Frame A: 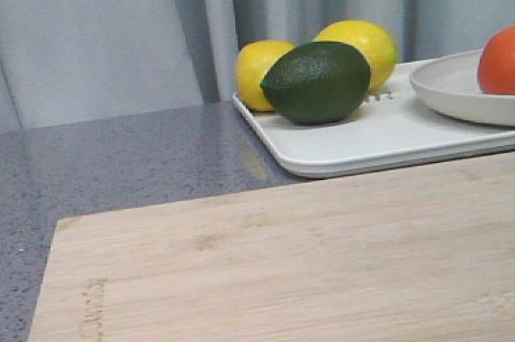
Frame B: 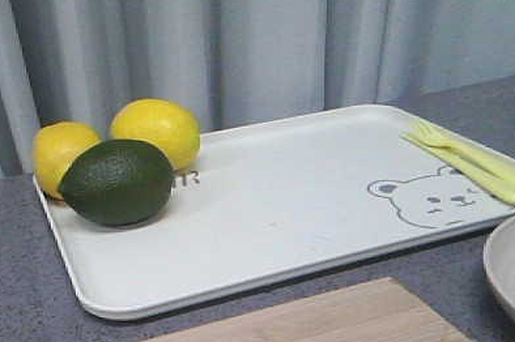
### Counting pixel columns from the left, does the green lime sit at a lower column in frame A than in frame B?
no

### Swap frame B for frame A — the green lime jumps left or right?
right

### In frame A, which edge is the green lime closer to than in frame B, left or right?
right

